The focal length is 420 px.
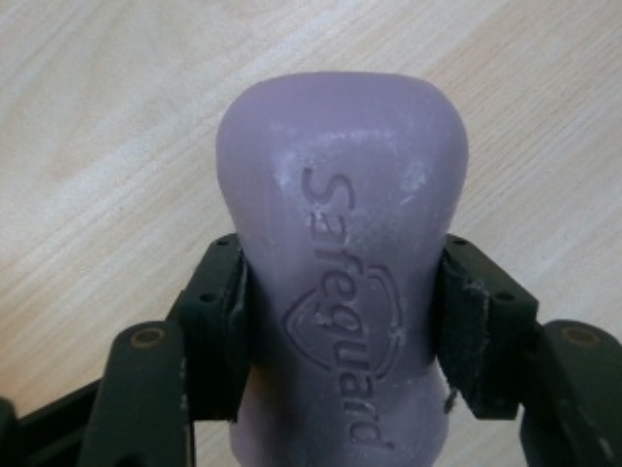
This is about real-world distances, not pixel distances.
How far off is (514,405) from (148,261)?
4.50 inches

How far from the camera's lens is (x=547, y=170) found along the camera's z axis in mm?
149

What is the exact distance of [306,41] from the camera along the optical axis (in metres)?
0.140

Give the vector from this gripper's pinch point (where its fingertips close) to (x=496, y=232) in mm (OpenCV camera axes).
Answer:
(58, -8, 36)

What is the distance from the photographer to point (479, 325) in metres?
0.072

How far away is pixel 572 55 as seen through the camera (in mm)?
147

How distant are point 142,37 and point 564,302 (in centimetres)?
17.2

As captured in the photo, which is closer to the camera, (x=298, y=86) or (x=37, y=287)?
(x=298, y=86)

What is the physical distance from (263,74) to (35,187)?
8.4 cm

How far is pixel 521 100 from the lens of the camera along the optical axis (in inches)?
5.78

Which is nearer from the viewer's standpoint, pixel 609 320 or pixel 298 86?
pixel 298 86

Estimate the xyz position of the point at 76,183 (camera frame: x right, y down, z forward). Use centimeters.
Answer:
(-7.7, -1.6, 13.7)

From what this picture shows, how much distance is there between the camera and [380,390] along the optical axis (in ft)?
0.240

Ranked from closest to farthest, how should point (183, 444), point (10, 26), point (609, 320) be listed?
1. point (183, 444)
2. point (10, 26)
3. point (609, 320)

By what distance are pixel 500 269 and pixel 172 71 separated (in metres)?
0.116

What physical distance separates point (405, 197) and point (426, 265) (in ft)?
0.052

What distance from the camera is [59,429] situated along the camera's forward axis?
0.202 ft

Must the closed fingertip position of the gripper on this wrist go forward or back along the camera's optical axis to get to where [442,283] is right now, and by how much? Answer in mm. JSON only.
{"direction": "back", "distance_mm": 29}

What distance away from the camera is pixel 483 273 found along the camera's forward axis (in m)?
0.078

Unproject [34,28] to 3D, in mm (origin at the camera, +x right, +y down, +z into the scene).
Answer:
(-89, -66, 133)

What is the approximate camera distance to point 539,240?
5.94 inches

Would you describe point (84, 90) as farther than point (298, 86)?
Yes

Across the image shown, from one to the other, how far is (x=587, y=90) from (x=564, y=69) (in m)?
0.011

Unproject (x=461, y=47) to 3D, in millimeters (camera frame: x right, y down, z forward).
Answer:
(51, -63, 144)

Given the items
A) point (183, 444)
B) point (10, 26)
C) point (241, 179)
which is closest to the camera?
point (183, 444)

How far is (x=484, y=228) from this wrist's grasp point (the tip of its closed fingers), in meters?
0.065

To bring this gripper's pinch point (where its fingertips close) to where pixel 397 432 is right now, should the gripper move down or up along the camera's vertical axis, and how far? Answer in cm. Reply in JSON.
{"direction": "down", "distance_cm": 2.8}
